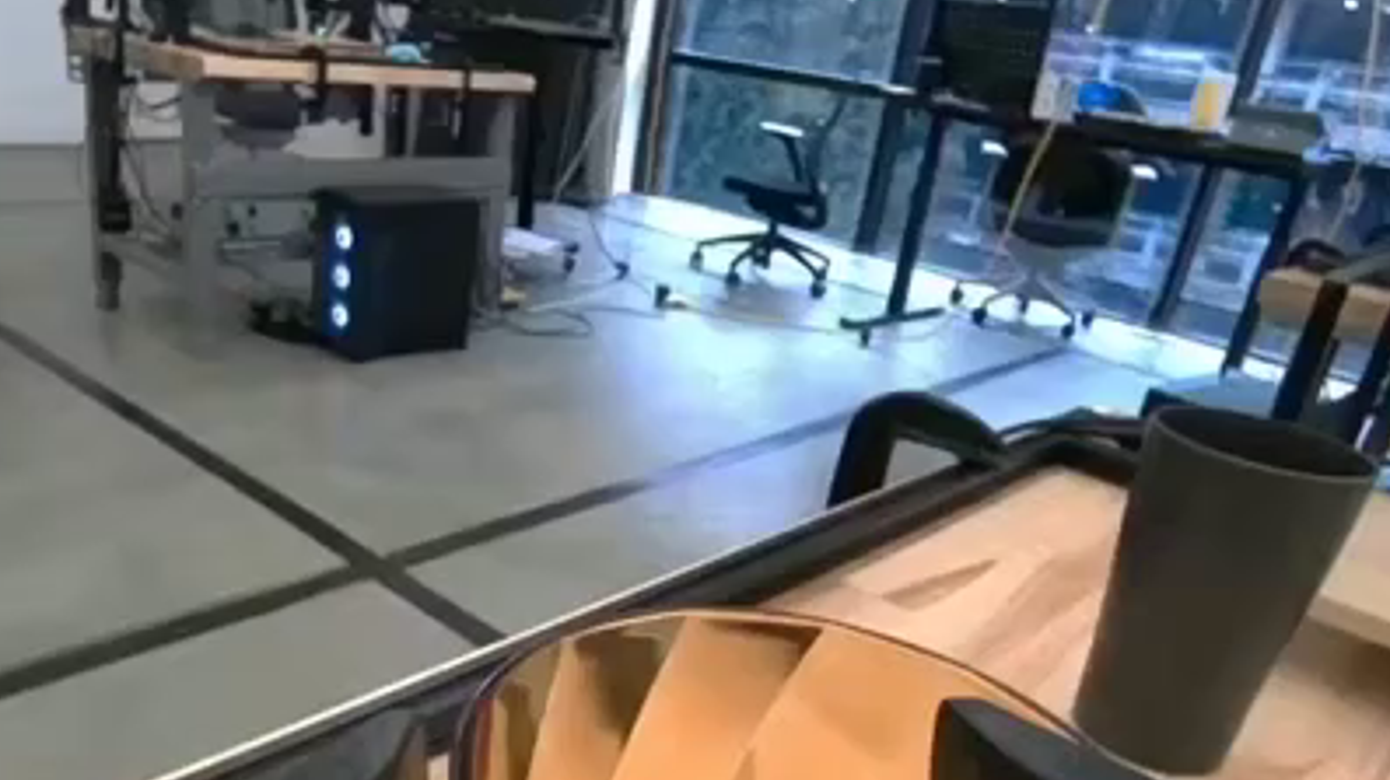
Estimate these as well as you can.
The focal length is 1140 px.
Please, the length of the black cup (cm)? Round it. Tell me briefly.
I'd guess 14 centimetres.
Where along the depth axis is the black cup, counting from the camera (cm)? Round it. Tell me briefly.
It's 39 centimetres away.
